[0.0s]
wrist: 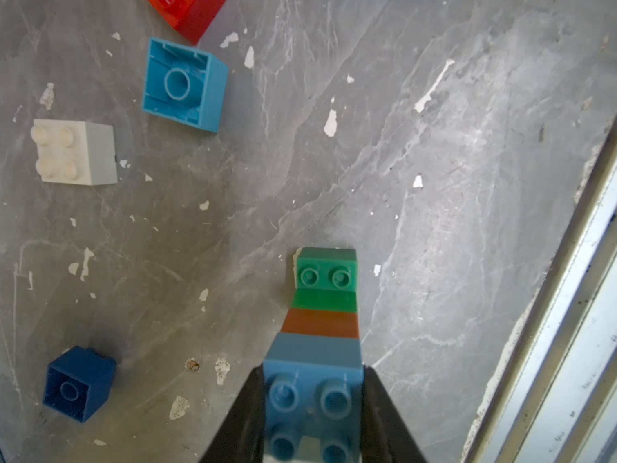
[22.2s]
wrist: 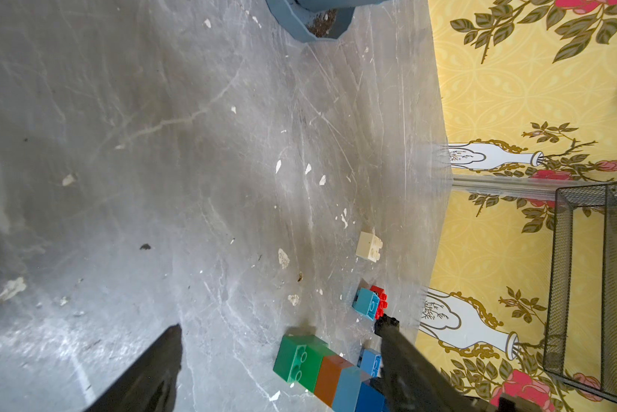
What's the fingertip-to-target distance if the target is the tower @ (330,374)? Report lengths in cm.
17.5 centimeters in a straight line.
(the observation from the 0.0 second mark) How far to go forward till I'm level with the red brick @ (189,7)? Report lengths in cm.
Approximately 9.2 centimeters.
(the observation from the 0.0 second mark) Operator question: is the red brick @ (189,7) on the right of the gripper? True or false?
false
